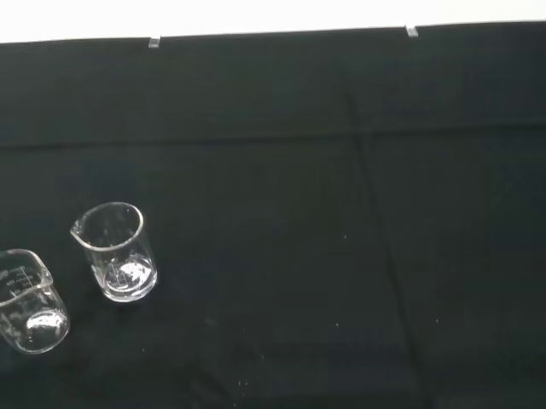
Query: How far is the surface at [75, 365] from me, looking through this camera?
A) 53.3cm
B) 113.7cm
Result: A
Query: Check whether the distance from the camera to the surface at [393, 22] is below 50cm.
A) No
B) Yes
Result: A
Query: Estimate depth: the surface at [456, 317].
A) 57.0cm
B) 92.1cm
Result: A
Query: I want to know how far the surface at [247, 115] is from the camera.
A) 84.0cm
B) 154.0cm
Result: A
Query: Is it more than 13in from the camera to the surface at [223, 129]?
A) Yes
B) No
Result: A
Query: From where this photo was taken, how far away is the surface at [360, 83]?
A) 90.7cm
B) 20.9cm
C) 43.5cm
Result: A
